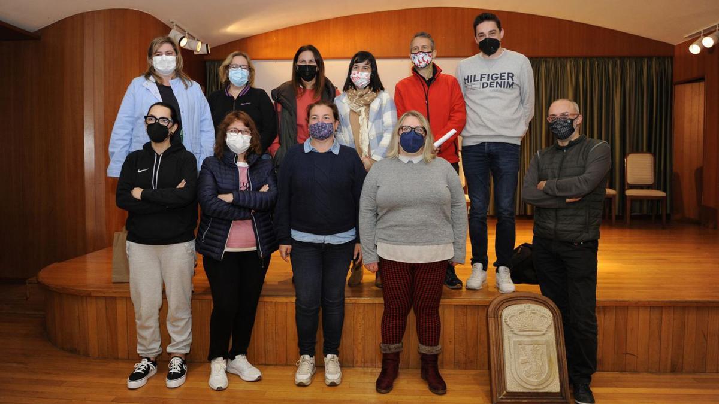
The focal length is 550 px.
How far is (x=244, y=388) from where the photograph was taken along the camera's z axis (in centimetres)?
286

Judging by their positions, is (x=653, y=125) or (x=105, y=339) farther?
(x=653, y=125)

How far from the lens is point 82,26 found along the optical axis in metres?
5.32

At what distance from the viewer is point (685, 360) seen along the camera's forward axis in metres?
3.13

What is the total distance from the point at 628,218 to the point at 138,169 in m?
6.46

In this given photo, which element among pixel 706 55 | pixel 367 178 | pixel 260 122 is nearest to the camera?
pixel 367 178

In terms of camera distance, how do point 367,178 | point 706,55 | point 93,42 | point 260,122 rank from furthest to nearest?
point 706,55
point 93,42
point 260,122
point 367,178

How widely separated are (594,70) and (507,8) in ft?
5.23

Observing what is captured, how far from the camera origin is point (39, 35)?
212 inches

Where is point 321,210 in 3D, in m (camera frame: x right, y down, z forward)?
(-0.19, 0.04, 2.71)

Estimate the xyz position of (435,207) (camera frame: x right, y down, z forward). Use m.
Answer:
(0.36, 0.03, 2.63)

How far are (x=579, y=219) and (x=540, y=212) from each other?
222 mm

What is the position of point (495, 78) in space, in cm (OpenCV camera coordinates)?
(77, -70, 310)

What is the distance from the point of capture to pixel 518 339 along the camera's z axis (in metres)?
2.76

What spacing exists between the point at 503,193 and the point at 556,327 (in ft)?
2.62

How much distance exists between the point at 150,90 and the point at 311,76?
884mm

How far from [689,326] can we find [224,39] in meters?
6.63

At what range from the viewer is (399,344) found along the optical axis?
2783 millimetres

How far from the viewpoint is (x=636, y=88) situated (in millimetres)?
7797

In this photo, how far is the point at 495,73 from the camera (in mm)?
3102

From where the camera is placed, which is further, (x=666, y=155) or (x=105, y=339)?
(x=666, y=155)

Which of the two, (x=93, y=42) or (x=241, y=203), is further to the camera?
(x=93, y=42)

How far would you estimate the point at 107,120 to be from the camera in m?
5.39
